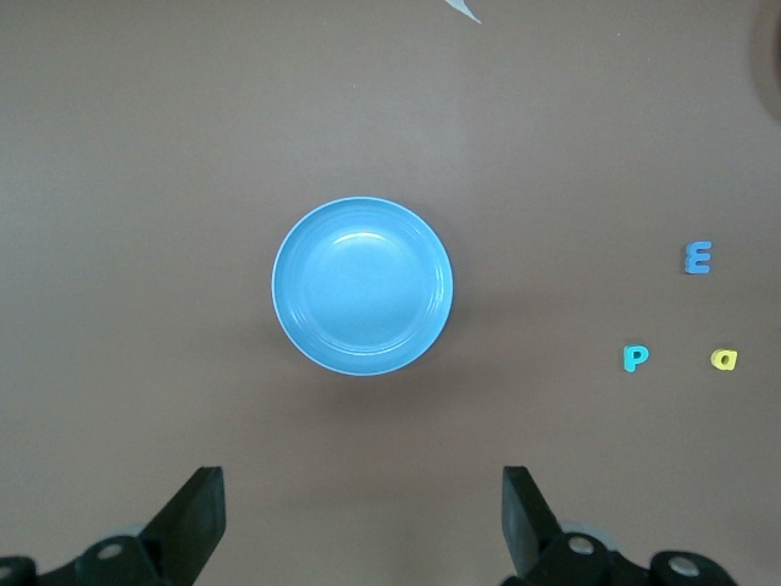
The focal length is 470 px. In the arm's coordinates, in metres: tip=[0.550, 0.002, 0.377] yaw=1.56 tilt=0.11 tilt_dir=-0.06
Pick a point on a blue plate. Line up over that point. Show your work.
Blue plate: at (361, 281)
Where the gripper would land: (386, 287)
Offset right in the image: about -0.028 m
Offset up in the image: about 0.008 m
Image right, in the arm's axes = (cos(yaw), sin(yaw)) = (cos(1.56), sin(1.56)) = (0.011, 1.000)
Image up, in the arm's axes = (-sin(yaw), cos(yaw)) = (-1.000, 0.011)
Move = offset right * image right + offset up * image up = -0.028 * (0.011, 1.000) + 0.008 * (-1.000, 0.011) = (-0.008, -0.028) m
Goal = tip + move = (0.550, 0.002) + (-0.008, -0.028) = (0.542, -0.026) m
Length of the move = sqrt((-0.008)^2 + (-0.028)^2) = 0.029 m
Lined up before moving (within 0.02 m)? 0.029 >= 0.02, so no
